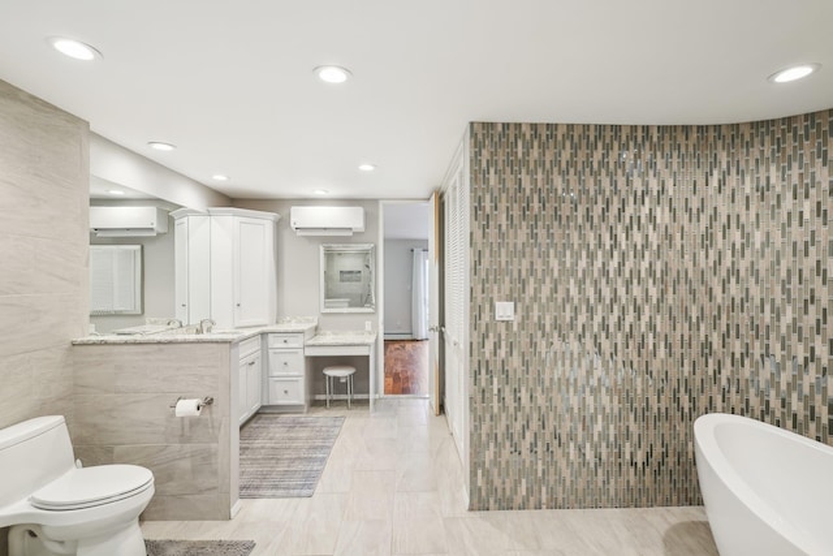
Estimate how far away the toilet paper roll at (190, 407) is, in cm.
231.4
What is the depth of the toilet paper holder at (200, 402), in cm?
238.9
